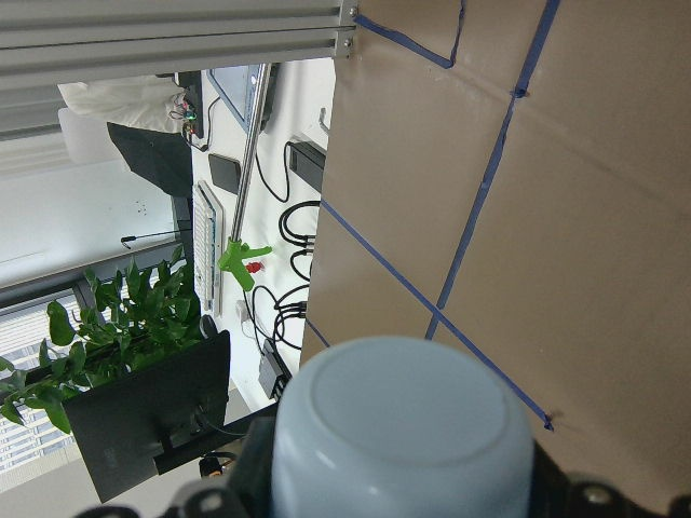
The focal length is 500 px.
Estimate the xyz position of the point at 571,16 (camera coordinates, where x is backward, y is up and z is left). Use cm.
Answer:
(-34.6, 16.8, -15.5)

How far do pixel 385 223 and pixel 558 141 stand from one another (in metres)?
0.243

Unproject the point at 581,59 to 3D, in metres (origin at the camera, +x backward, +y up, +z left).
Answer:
(-0.350, 0.139, -0.163)

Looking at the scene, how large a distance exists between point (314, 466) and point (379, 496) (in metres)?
0.015

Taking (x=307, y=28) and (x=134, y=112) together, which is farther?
(x=134, y=112)

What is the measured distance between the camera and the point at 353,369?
0.383 ft

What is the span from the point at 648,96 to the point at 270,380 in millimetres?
1069

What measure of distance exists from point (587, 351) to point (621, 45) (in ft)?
0.768

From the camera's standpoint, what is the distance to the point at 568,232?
39.7 centimetres

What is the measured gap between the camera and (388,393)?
110 mm

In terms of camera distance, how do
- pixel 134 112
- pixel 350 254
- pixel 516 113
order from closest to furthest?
1. pixel 516 113
2. pixel 350 254
3. pixel 134 112

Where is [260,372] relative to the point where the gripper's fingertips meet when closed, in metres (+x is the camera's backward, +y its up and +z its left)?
(-1.107, -0.230, 0.231)

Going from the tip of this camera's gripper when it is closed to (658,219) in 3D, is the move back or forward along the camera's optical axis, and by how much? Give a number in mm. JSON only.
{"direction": "forward", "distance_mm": 179}

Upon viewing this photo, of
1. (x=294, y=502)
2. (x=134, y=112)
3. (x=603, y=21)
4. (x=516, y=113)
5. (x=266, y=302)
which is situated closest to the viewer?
(x=294, y=502)

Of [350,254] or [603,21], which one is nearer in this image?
[603,21]

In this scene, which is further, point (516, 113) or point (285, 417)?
point (516, 113)

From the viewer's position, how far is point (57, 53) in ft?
1.235

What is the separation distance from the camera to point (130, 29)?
397mm

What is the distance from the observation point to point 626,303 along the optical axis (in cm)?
37.4

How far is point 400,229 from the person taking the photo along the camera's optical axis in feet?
1.875

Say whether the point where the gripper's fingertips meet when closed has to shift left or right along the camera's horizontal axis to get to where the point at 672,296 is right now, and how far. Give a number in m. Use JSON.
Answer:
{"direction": "right", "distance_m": 0.212}

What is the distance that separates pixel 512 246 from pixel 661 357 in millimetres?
143

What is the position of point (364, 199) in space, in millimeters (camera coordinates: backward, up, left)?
(-609, 73, -20)

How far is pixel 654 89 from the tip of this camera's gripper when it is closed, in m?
0.292

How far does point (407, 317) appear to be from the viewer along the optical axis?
61.1cm

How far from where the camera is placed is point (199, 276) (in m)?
1.497
